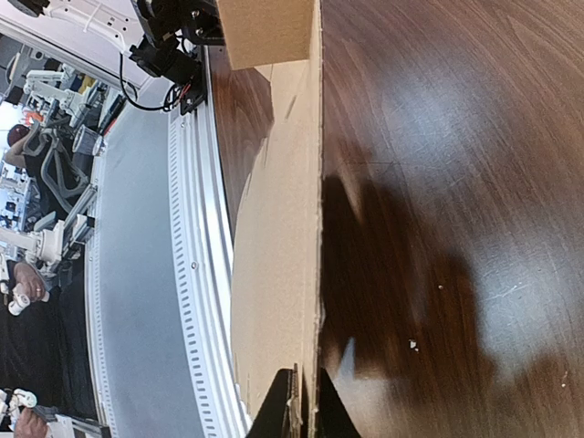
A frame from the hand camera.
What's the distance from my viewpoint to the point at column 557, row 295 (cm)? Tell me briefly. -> The range from the camera to the point at column 557, row 295 is 17.9 cm.
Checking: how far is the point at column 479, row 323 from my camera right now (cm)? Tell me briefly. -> Along the camera's viewing axis, the point at column 479, row 323 is 21.3 cm out.
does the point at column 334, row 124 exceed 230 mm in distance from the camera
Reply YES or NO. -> YES
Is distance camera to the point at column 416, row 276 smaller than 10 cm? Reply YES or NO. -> NO
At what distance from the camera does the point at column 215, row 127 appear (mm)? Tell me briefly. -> Looking through the camera, the point at column 215, row 127 is about 468 mm away.
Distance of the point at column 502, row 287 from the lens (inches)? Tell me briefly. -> From the lens, the point at column 502, row 287 is about 8.3 in away.
